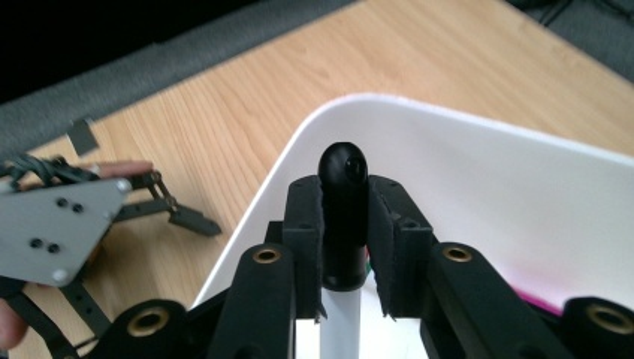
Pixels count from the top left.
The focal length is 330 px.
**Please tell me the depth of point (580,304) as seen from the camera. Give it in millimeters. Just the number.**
57

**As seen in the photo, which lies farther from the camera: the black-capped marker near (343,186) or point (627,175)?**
point (627,175)

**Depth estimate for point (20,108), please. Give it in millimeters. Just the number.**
1207

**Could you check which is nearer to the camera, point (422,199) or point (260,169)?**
point (422,199)

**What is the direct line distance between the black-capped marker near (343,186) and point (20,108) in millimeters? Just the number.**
1596

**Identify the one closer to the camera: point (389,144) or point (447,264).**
point (447,264)

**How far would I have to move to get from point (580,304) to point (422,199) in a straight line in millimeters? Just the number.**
159

